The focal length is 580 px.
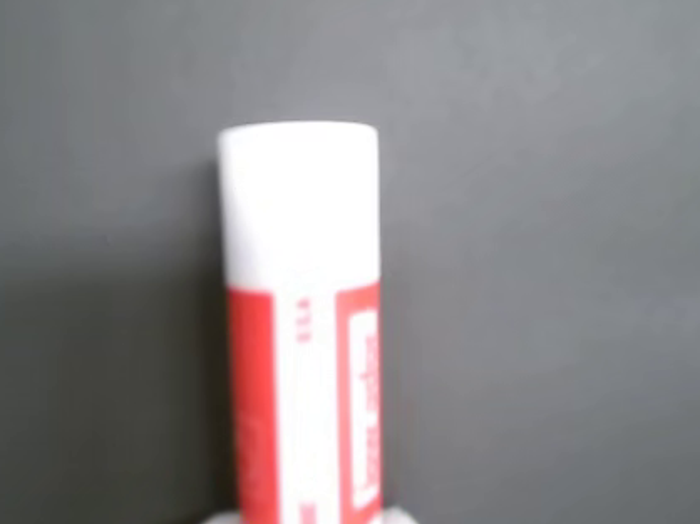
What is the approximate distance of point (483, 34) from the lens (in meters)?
0.076

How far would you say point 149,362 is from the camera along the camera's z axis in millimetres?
82

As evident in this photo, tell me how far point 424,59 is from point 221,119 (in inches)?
1.11

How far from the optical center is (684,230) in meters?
0.081

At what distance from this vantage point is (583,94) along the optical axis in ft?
0.255

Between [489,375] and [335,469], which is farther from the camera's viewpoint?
[489,375]

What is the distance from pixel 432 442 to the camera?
0.285 feet

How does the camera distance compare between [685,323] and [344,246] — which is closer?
[344,246]

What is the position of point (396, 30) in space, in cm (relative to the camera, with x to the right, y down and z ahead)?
(0.6, -3.0, 7.5)

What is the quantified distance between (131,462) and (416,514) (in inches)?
1.65

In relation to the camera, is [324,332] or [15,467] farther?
[15,467]

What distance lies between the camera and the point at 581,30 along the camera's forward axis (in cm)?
7.6

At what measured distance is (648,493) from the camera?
86mm

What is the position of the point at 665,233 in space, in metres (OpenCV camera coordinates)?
(0.043, -0.004, 0.081)

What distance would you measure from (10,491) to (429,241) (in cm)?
7.0

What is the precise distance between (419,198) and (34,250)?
54mm

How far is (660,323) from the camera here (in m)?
0.083

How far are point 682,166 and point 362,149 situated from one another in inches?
1.85

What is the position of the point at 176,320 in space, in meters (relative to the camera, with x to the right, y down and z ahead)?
(-0.024, 0.008, 0.081)

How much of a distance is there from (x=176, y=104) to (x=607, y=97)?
57 mm

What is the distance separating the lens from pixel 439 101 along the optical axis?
77mm
